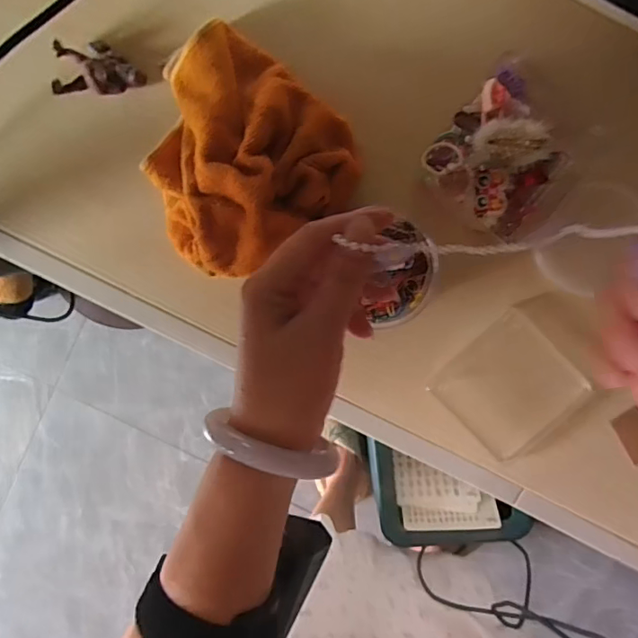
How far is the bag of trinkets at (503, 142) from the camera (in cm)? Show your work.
Edges: (523, 81), (429, 182)
True size ≈ 10.1 cm
Size in pixels = sqrt((523 - 429)^2 + (182 - 81)^2) = 138 px
Focal length ≈ 510 px
Depth = focal length * true size / size in pixels = 510 * 10.1 / 138 = 37.3 cm
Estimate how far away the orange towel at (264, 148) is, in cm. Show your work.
Edges: (174, 56), (348, 208)
True size ≈ 16.3 cm
Size in pixels = sqrt((348 - 174)^2 + (208 - 56)^2) = 231 px
Depth = focal length * true size / size in pixels = 510 * 16.3 / 231 = 36.0 cm
